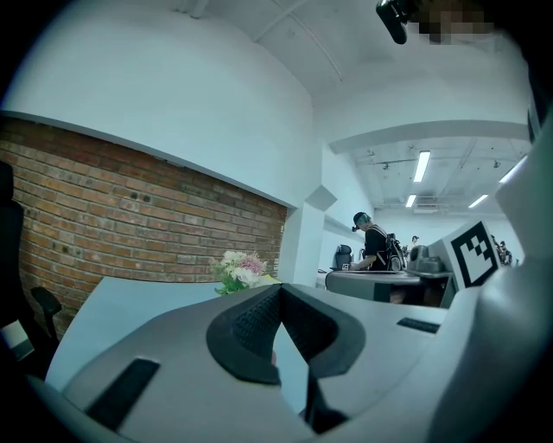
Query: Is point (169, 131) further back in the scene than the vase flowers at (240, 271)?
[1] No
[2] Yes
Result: [2]
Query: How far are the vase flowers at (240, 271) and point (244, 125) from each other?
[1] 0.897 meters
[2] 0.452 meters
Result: [1]
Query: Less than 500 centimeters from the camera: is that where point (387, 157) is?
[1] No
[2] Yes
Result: [2]
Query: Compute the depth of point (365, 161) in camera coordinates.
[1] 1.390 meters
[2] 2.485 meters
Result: [2]
